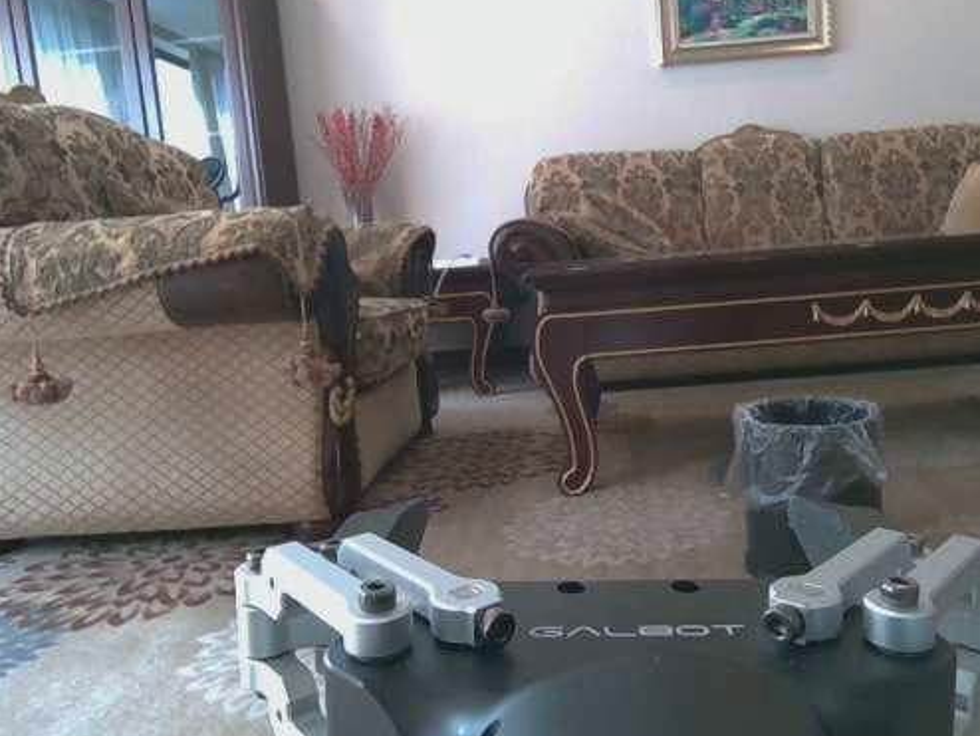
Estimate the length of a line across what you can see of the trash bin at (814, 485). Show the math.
Real span ≈ 21.6 cm
Opposite edges: (737, 489), (884, 482)
Apparent span = √((884 − 737)² + (489 − 482)²) = 147 px
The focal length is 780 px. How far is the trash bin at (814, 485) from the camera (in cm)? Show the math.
Depth = focal length × real span / apparent span = 780 × 21.6 / 147 = 114.6 cm
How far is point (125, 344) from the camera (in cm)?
150.2
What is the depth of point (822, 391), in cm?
262.8
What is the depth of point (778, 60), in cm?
364.0
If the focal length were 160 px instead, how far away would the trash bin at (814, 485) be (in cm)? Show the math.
Depth = focal length × real span / apparent span = 160 × 21.6 / 147 = 23.5 cm
